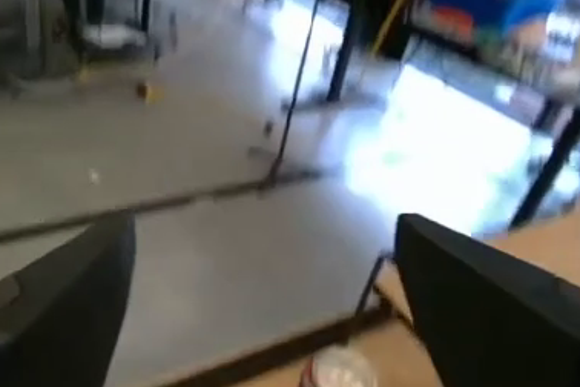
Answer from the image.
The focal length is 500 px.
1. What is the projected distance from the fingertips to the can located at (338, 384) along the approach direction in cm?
approximately 20.9cm
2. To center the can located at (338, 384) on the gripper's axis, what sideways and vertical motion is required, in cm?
right: 8.5cm / down: 25.7cm
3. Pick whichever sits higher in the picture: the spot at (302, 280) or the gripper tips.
the gripper tips
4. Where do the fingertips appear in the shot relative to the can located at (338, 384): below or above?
above
